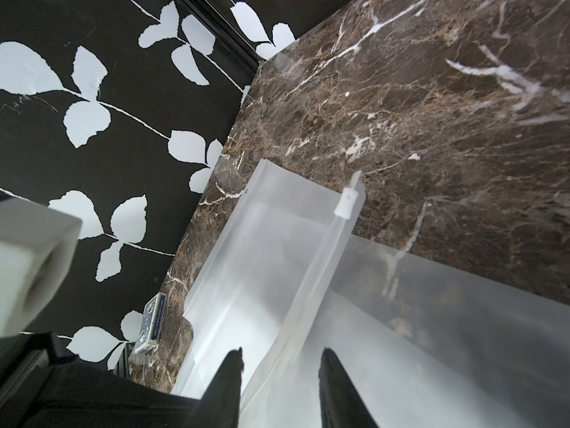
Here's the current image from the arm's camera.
<question>More than 30 centimeters between the camera and pixel (426, 56)? (Y/N)</question>
<answer>N</answer>
<question>Could you estimate how far pixel (166, 61) is from the camera? Tell me briefly.</question>
<answer>The photo places pixel (166, 61) at a depth of 52.0 centimeters.</answer>
<question>I'd like the distance from the camera to pixel (222, 146). Use a full sentence.</question>
<answer>From the viewpoint of this photo, pixel (222, 146) is 60.8 centimeters away.</answer>
